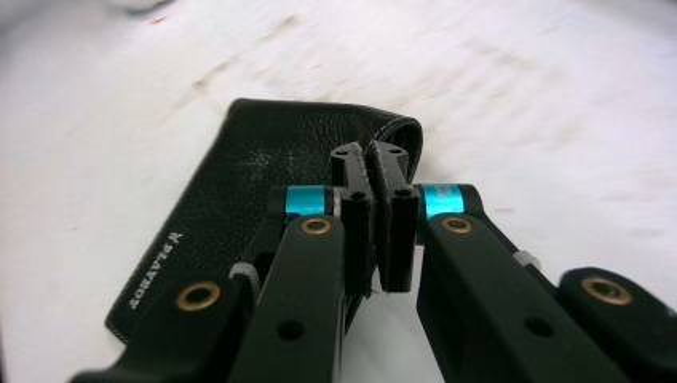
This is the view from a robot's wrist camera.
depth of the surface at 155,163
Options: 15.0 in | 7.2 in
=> 7.2 in
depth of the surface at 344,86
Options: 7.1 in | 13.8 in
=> 7.1 in
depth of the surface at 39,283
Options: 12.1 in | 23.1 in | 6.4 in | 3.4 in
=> 6.4 in
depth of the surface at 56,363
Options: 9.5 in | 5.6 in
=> 5.6 in
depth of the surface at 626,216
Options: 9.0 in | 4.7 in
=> 4.7 in
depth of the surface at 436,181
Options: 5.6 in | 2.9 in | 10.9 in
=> 5.6 in
